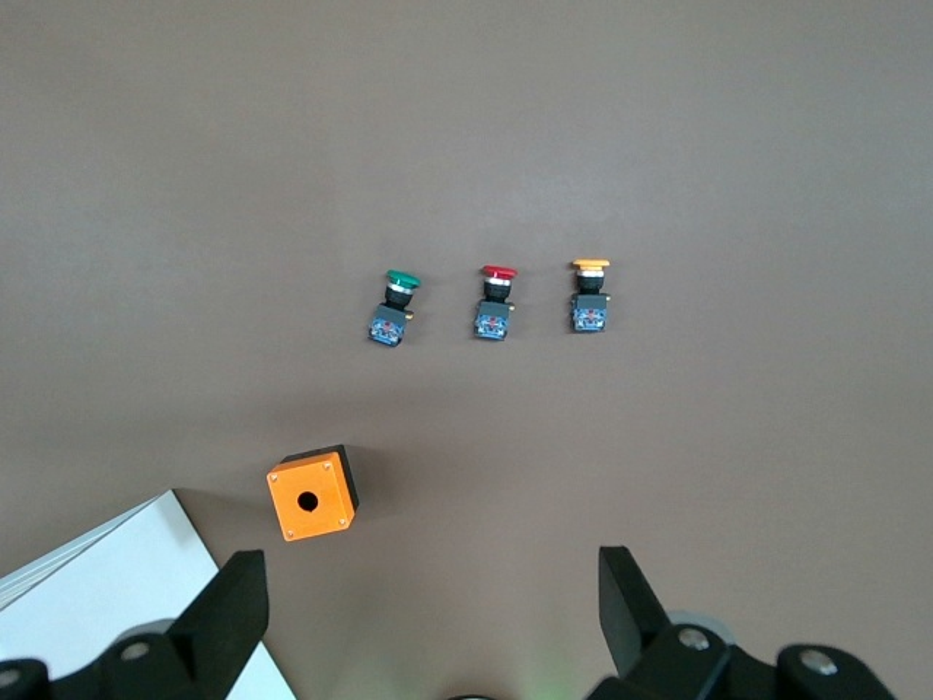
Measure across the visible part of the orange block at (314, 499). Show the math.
Physical size ≈ 8.7 cm
Edges: (302, 453), (324, 532)
Size in the image = √((324 - 302)² + (532 - 453)²) = 82 px
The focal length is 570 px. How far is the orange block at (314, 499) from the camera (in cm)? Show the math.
Depth = focal length × physical size / size in the image = 570 × 8.7 / 82 = 60.5 cm
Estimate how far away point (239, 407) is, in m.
0.65
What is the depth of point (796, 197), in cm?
61.8
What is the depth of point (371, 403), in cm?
64.7
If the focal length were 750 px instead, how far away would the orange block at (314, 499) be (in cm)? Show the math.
Depth = focal length × physical size / size in the image = 750 × 8.7 / 82 = 79.6 cm
